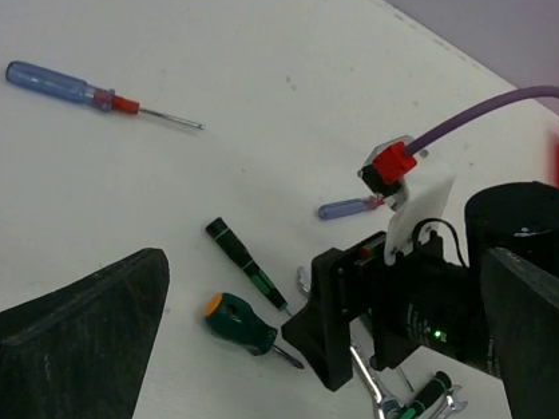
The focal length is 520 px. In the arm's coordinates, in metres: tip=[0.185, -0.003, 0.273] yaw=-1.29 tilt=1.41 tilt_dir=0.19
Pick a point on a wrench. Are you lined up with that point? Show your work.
Wrench: at (451, 406)
Where the gripper would land, going straight down: (139, 397)
Offset right in the image ≈ 0.289 m
Offset up in the image ≈ 0.011 m
Image right, in the arm's axes = (cos(yaw), sin(yaw)) = (cos(-1.29), sin(-1.29)) = (0.277, -0.961)
Image up, in the arm's axes = (-sin(yaw), cos(yaw)) = (0.961, 0.277)
Move = offset right * image right + offset up * image up = 0.289 * (0.277, -0.961) + 0.011 * (0.961, 0.277) = (0.091, -0.275) m
Goal = tip + move = (0.185, -0.003) + (0.091, -0.275) = (0.276, -0.278) m
Distance to move = sqrt(0.091^2 + (-0.275)^2) = 0.290 m
Lined up (within 0.02 m)? 0.290 >= 0.02, so no
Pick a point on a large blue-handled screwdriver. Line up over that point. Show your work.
Large blue-handled screwdriver: at (35, 78)
Where the gripper would land, going straight down: (139, 397)
Offset right in the image ≈ -0.126 m
Offset up in the image ≈ 0.235 m
Image right, in the arm's axes = (cos(yaw), sin(yaw)) = (cos(-1.29), sin(-1.29)) = (0.277, -0.961)
Image up, in the arm's axes = (-sin(yaw), cos(yaw)) = (0.961, 0.277)
Move = offset right * image right + offset up * image up = -0.126 * (0.277, -0.961) + 0.235 * (0.961, 0.277) = (0.191, 0.186) m
Goal = tip + move = (0.185, -0.003) + (0.191, 0.186) = (0.376, 0.183) m
Distance to move = sqrt(0.191^2 + 0.186^2) = 0.267 m
Lined up to begin with (within 0.02 m)? 0.267 >= 0.02, so no
